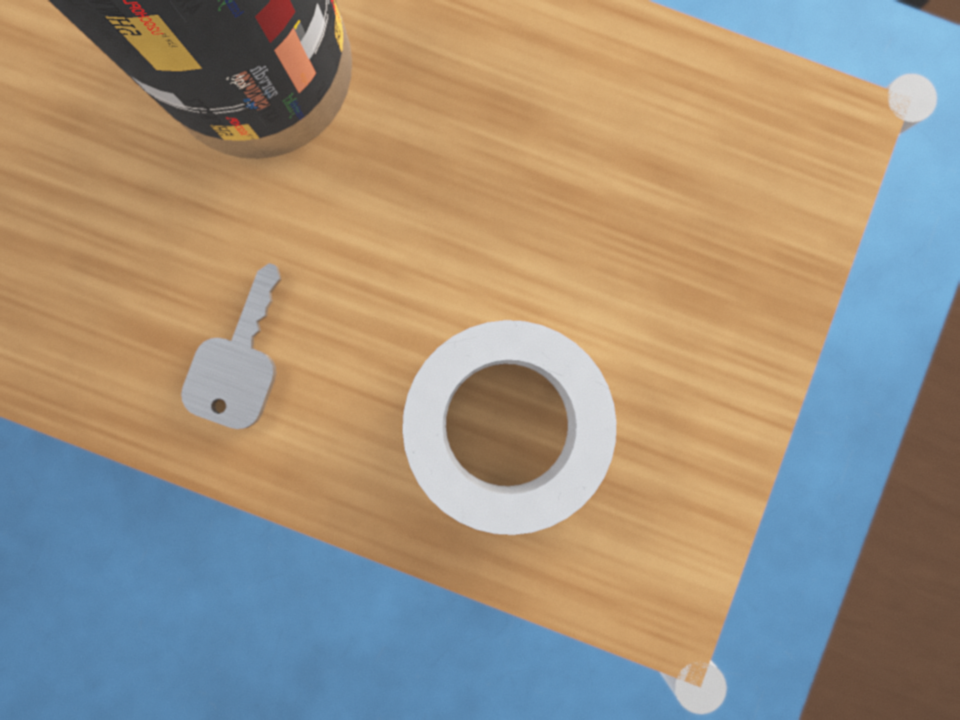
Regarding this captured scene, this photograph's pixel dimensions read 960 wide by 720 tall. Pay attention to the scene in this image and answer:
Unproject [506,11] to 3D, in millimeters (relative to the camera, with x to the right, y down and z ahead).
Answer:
(7, -94, 216)

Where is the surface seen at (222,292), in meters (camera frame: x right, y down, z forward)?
(-0.068, -0.018, 0.212)

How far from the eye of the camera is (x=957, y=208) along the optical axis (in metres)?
0.545

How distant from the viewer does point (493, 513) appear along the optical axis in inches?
7.47

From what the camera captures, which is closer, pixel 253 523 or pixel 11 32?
pixel 11 32

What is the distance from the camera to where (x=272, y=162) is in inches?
8.42

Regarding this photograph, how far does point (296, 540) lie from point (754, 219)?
1.331ft

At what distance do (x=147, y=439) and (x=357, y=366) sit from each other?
58 millimetres

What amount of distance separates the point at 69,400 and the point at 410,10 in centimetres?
13.7

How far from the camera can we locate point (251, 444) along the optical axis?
0.688 feet

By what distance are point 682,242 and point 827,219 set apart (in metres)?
0.039

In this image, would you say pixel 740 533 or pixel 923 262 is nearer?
pixel 740 533

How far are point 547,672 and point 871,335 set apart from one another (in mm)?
312

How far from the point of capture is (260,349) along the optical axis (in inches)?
8.31

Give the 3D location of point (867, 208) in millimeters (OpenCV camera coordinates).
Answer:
(103, -40, 213)

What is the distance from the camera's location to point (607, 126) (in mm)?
214

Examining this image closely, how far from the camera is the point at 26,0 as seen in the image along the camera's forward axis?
21.6 cm

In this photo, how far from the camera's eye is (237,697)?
52.7 centimetres

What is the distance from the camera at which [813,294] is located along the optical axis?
0.212 metres

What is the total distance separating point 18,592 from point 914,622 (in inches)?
52.82
